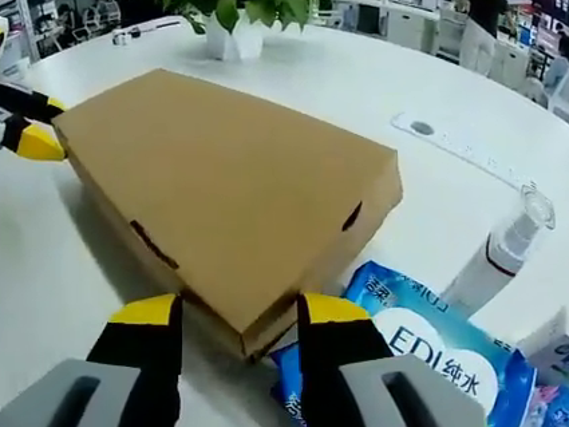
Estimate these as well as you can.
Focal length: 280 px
Give an estimate of the distance between the shoe box at pixel (230,192) and point (343,70). I need it in cm.
Looks like 52.3 centimeters.

how far behind point (338,289), depth-wise, is the white desk at pixel (451,192)? I need it in cm.
That's about 8.2 centimeters.

farther from camera: the shoe box at pixel (230,192) than point (14,162)?
No.

What distance is point (34,259) from the camera at? I need it in cm.
19.7 centimeters or so.

In terms of distance to the camera, which is greater: point (343,70) or point (328,119)?
Point (343,70) is the farther one.

I need to know which is nearer the camera, point (157,316) or point (351,212).
Point (157,316), it seems.

Now find how far the white desk at pixel (451,192) is from point (328,119). I need it in cm.
~20.1 centimeters

